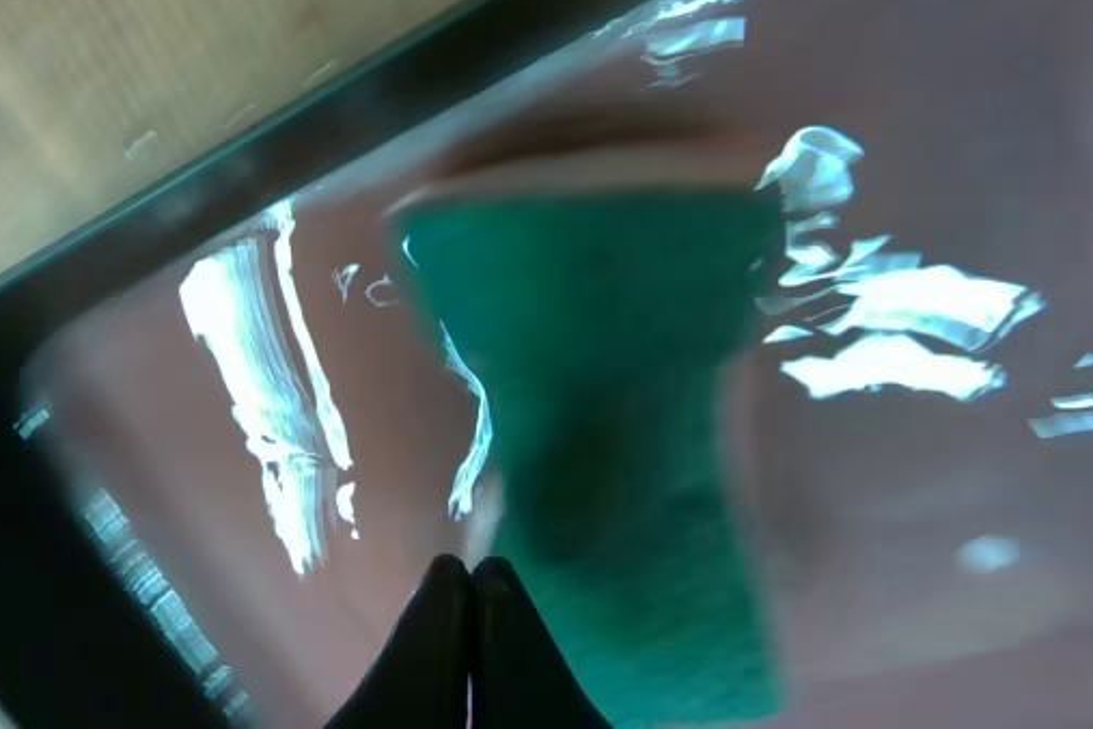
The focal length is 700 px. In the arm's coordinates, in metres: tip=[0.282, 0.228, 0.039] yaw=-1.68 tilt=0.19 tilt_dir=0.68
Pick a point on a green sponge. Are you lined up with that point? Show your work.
Green sponge: pixel (630, 449)
Spot straight below the gripper: (494, 461)
Offset right in the image ≈ 0.024 m
Offset up in the image ≈ 0.004 m
Image right, in the arm's axes = (cos(yaw), sin(yaw)) = (cos(-1.68), sin(-1.68)) = (-0.109, -0.994)
Image up, in the arm's axes = (-sin(yaw), cos(yaw)) = (0.994, -0.109)
Move = offset right × image right + offset up × image up = 0.024 × (-0.109, -0.994) + 0.004 × (0.994, -0.109) = (0.001, -0.024) m
Target = tip + move = (0.282, 0.228) + (0.001, -0.024) = (0.283, 0.204) m
Length of the move = √(0.001² + (-0.024)²) = 0.024 m
Lined up (within 0.02 m)? 0.024 ≥ 0.02, so no
